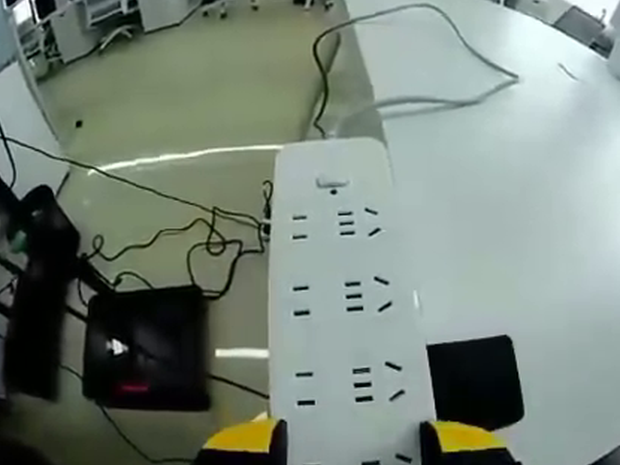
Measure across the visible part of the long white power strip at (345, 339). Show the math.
Actual size ≈ 7.0 cm
Opposite edges: (268, 348), (421, 332)
Apparent size = √((421 - 268)² + (348 - 332)²) = 154 px
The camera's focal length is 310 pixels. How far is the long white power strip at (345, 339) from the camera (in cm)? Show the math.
Distance from the camera = focal length × actual size / apparent size = 310 × 7.0 / 154 = 14.1 cm
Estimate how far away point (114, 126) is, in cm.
125.3
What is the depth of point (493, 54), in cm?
36.6
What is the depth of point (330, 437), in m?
0.119
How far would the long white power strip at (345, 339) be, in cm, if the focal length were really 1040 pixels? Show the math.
Distance from the camera = focal length × actual size / apparent size = 1040 × 7.0 / 154 = 47.3 cm
